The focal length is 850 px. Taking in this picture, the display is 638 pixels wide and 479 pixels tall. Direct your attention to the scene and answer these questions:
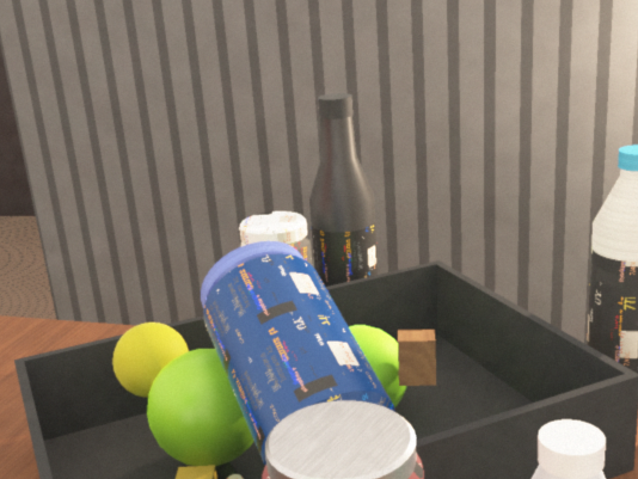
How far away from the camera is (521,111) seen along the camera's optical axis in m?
1.025

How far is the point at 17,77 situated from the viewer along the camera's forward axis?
1.225 metres

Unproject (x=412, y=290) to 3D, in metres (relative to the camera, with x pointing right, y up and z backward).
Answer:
(0.086, -0.047, -0.779)

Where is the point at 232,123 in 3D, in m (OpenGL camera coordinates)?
(-0.116, 0.155, -1.146)

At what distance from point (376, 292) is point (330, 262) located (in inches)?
2.01

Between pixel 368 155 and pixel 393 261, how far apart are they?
0.482 ft

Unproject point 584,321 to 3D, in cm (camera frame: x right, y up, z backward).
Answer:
(34.2, -10.6, -108.8)

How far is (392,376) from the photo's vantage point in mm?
637

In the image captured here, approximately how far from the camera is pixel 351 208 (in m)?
0.756

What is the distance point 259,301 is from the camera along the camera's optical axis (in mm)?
532

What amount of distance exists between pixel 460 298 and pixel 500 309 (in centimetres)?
6.1

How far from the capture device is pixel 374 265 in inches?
31.09

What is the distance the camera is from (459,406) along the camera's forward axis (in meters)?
0.678

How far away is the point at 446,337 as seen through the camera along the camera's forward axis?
2.593 feet

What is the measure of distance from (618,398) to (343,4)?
649 mm

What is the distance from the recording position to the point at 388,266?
114.7 cm
